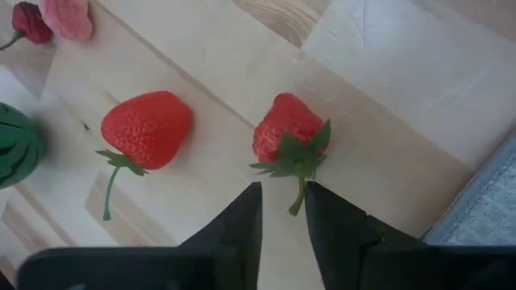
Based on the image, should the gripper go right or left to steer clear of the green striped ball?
right
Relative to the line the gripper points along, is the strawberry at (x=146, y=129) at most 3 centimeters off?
no
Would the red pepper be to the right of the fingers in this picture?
no
